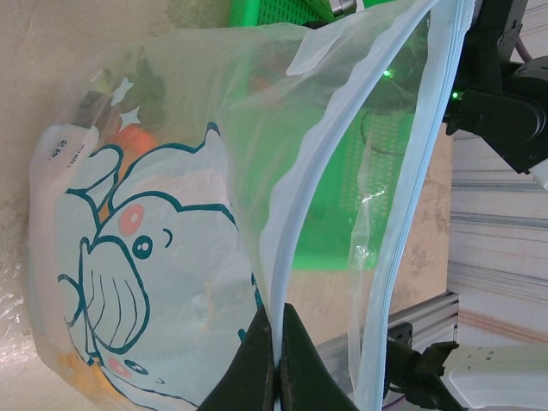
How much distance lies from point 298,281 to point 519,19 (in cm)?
34.8

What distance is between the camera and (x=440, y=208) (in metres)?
0.69

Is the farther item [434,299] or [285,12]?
[434,299]

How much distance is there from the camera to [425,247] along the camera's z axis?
66.2 centimetres

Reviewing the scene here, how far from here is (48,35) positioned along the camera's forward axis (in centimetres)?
26.4

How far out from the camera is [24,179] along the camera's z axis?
260 millimetres

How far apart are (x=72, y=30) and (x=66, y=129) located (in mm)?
93

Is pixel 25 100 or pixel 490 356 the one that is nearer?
pixel 25 100

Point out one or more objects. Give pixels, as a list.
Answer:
- light-blue zipper (295, 214)

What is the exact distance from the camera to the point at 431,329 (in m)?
0.70

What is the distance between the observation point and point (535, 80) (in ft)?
0.80

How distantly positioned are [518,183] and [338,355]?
1.658 ft

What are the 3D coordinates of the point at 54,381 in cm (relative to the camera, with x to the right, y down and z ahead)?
(-18.7, 15.0, 28.3)

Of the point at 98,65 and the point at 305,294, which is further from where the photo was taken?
the point at 305,294

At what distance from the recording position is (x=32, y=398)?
0.27 metres

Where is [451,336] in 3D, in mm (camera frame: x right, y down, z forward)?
(401, 295, 758)

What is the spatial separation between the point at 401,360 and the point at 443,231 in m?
0.31

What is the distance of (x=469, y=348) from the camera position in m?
0.47
